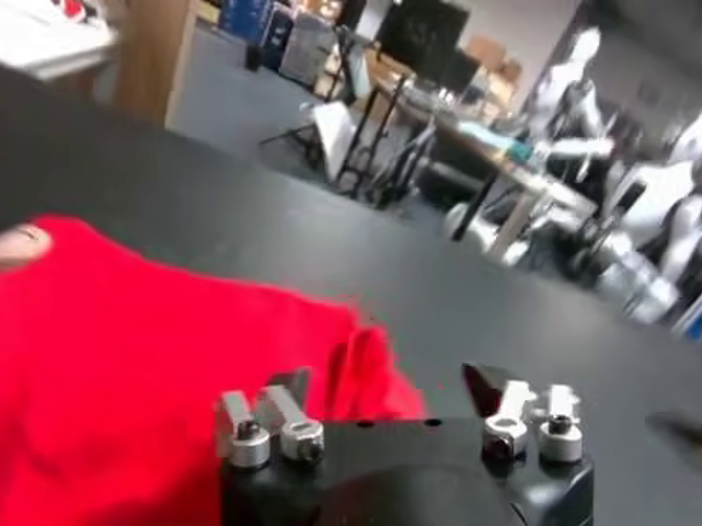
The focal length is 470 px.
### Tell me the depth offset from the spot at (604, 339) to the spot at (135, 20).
Depth difference is 43.5cm.

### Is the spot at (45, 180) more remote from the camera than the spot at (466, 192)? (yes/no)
no

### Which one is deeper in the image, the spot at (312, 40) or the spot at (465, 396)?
The farther one is the spot at (312, 40).

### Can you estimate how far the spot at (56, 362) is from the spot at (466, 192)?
Close to 411.3cm.

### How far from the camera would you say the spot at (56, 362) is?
The spot at (56, 362) sits about 23.9cm away.

